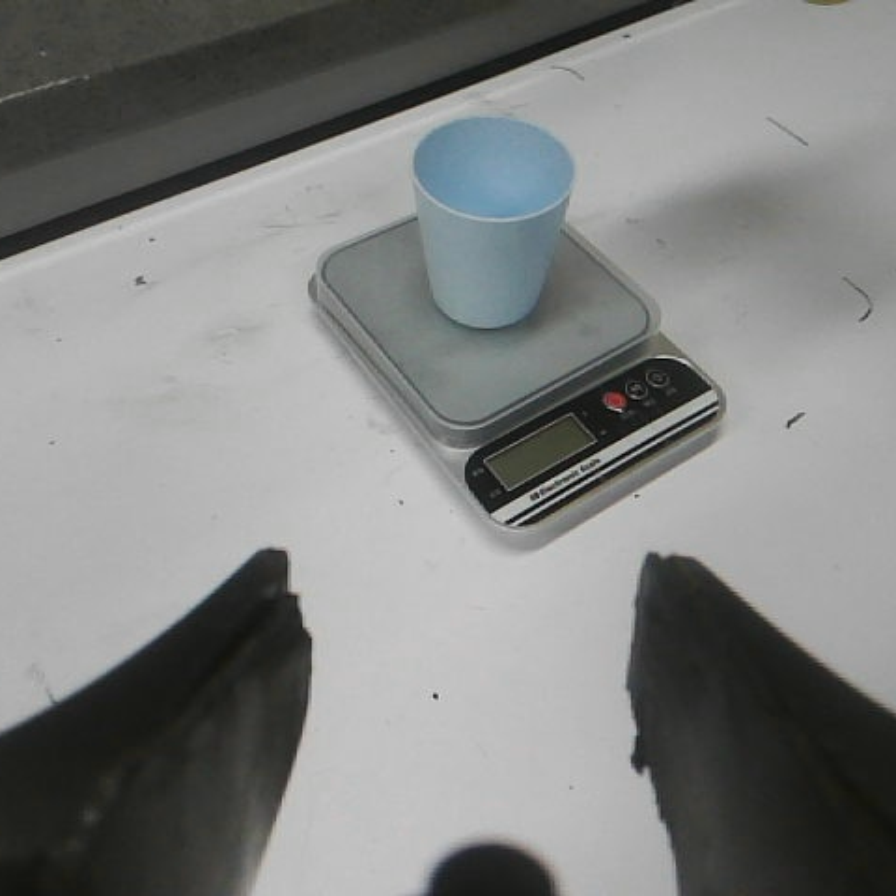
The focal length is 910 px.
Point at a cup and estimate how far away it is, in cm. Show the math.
Pixel: (493, 178)
Edge pixels: (493, 118), (493, 327)
Size in pixels = 327 - 118 = 209 px
Actual size: about 10.0 cm
Depth = focal length * actual size / size in pixels = 910 * 10.0 / 209 = 43.5 cm
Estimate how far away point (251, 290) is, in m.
0.531
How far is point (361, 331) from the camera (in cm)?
46.6
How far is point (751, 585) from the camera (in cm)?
42.4
